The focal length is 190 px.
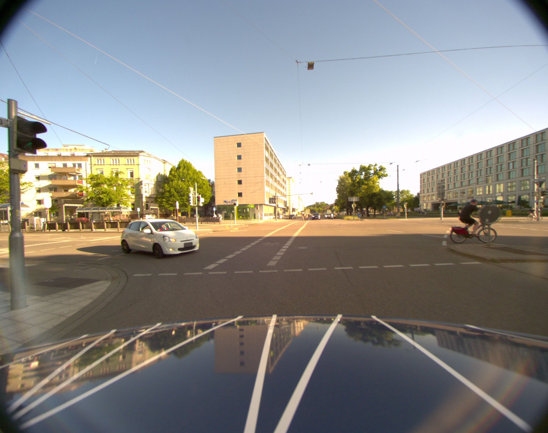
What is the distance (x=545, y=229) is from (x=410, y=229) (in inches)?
336

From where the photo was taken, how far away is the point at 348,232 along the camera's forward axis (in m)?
14.6

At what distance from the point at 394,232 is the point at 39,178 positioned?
70700 mm

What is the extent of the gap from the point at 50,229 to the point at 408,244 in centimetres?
3061

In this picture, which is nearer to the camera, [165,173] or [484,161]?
[165,173]

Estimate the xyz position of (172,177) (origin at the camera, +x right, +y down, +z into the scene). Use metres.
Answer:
(-23.85, -9.52, 44.70)

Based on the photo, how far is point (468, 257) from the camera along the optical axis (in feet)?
19.5

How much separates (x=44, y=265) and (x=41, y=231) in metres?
19.1

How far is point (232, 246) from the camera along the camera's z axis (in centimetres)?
998

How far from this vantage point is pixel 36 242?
1330 centimetres

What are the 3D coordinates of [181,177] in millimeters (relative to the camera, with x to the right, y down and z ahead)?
(-22005, -9600, 45151)

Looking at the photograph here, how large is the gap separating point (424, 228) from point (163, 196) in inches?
1836

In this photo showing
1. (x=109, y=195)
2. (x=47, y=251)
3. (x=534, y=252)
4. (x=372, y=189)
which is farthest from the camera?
(x=372, y=189)

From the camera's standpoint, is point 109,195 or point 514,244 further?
point 109,195

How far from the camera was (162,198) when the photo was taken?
143 ft

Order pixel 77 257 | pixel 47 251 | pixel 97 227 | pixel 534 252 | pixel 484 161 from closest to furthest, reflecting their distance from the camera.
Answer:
1. pixel 534 252
2. pixel 77 257
3. pixel 47 251
4. pixel 97 227
5. pixel 484 161

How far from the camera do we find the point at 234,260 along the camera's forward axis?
714 centimetres

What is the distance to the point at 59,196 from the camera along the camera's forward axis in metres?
43.2

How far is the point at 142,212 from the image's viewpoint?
45.5 m

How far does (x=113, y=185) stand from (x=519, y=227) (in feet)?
198

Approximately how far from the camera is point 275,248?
916cm

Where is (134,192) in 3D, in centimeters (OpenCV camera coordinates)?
(-3313, -621, 4545)

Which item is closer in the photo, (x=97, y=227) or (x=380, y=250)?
(x=380, y=250)
